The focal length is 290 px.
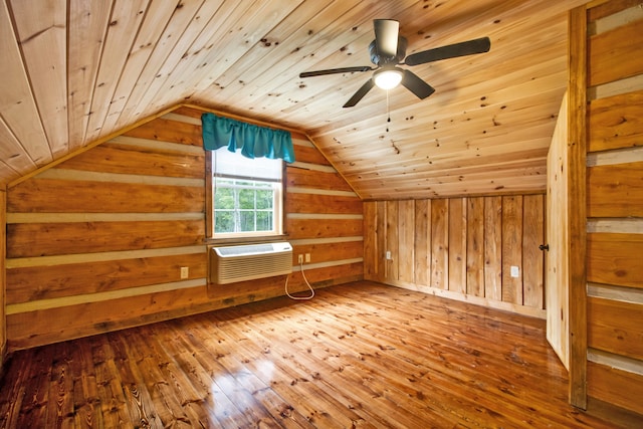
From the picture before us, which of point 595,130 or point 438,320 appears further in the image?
point 438,320

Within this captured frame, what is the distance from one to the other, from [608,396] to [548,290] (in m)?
1.31

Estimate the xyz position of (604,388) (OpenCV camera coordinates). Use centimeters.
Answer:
(150, 92, 154)

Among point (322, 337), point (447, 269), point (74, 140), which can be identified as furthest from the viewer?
point (447, 269)

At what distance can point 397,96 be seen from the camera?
271 centimetres

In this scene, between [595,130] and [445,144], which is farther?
[445,144]

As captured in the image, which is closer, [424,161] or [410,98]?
[410,98]

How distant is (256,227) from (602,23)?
3.42 m

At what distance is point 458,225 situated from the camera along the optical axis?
3.80 meters

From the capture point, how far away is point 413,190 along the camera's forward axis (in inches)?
161

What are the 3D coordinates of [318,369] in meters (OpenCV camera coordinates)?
(-0.02, 1.10, 2.07)

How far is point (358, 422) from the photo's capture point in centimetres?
154

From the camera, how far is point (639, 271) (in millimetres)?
1438

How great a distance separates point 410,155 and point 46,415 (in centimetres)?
367

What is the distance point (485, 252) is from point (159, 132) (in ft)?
13.0

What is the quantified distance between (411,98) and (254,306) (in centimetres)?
285

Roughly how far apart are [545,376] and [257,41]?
9.64 ft

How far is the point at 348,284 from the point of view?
179 inches

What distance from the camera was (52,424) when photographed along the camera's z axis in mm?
1517

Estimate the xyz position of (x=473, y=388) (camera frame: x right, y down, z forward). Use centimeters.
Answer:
(96, 110, 183)

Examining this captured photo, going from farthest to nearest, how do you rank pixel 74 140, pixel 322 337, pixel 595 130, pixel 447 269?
pixel 447 269, pixel 322 337, pixel 74 140, pixel 595 130

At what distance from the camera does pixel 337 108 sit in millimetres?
3109

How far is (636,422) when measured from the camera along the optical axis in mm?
1467
